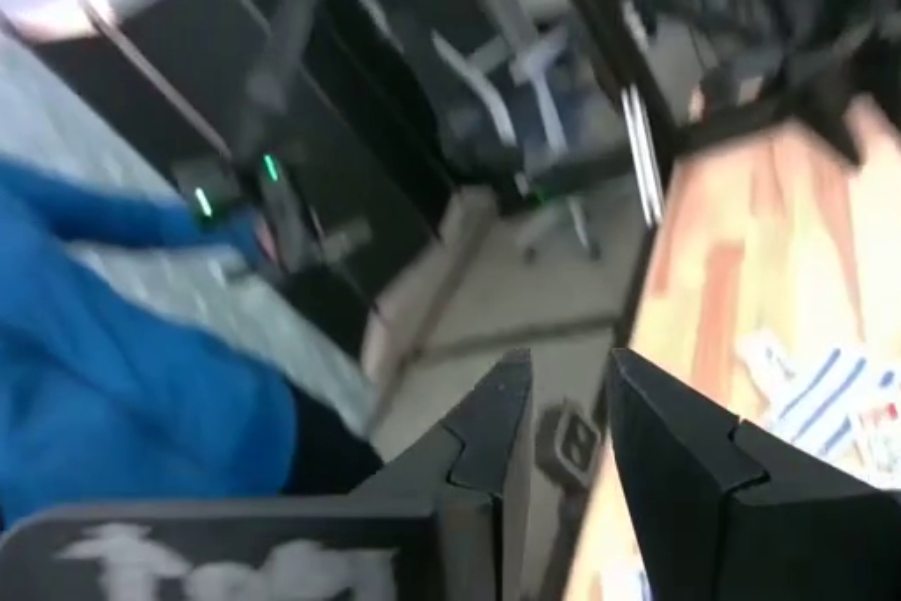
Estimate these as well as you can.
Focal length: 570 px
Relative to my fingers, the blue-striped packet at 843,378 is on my right.
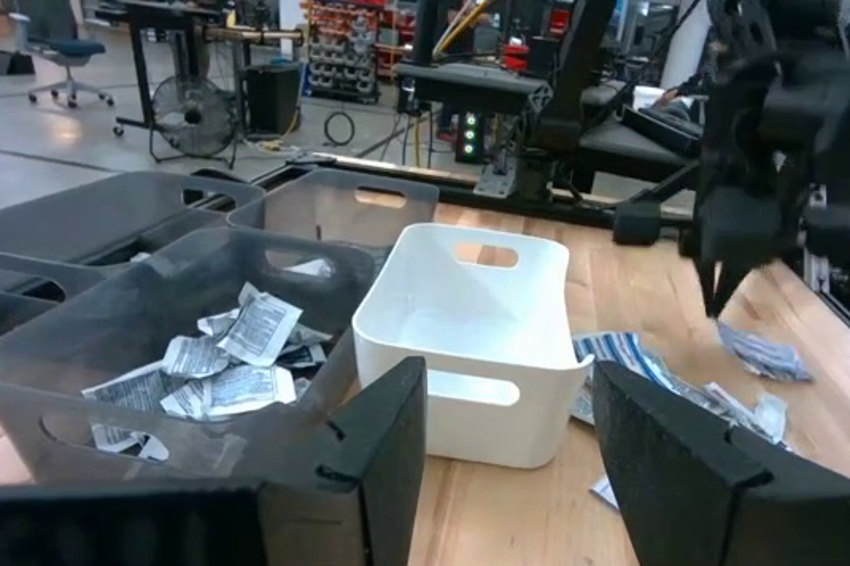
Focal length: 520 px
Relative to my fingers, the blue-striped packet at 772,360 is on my right.
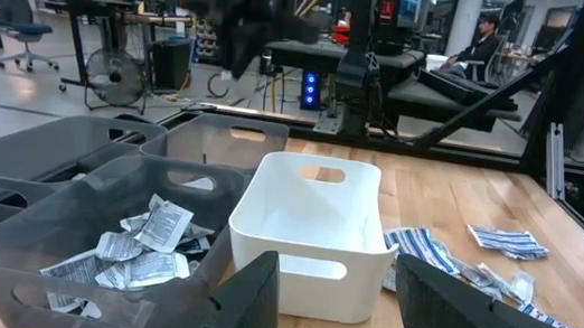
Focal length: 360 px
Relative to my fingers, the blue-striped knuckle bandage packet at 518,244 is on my right.
